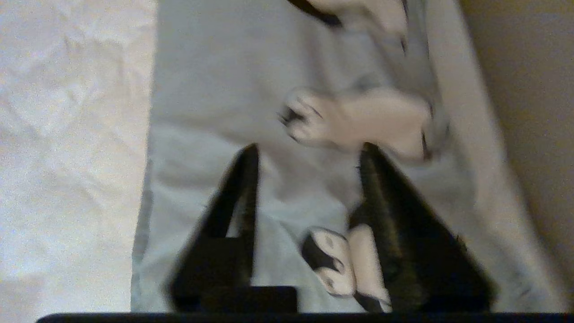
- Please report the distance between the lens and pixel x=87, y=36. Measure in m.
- 0.584 metres
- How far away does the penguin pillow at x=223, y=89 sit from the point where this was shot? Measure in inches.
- 9.8 inches
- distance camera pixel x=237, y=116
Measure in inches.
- 9.3 inches
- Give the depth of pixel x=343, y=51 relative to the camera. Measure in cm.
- 24.8 centimetres
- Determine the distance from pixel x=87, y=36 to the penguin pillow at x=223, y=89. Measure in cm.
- 52.6 centimetres
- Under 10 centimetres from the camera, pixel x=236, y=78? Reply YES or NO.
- NO
